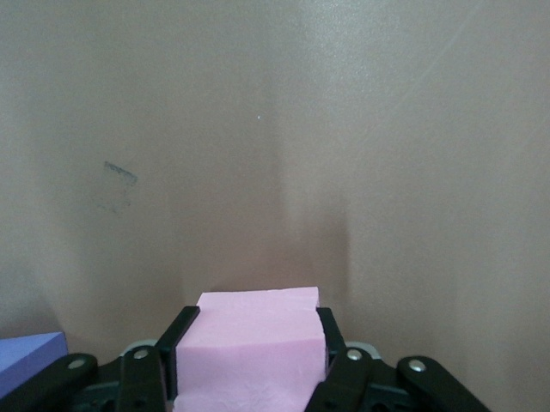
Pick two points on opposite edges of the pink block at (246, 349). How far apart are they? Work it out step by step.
Physical size ≈ 5.4 cm
Edge pixels: (176, 349), (325, 349)
Size in the image = 325 - 176 = 149 px
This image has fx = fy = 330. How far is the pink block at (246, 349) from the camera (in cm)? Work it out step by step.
Distance from the camera = focal length · physical size / size in the image = 330 · 5.4 / 149 = 12.0 cm
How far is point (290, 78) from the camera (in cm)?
17.2
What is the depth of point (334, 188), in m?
0.175
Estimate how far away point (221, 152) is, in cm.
17.6
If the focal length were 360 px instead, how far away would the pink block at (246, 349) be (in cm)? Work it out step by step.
Distance from the camera = focal length · physical size / size in the image = 360 · 5.4 / 149 = 13.0 cm
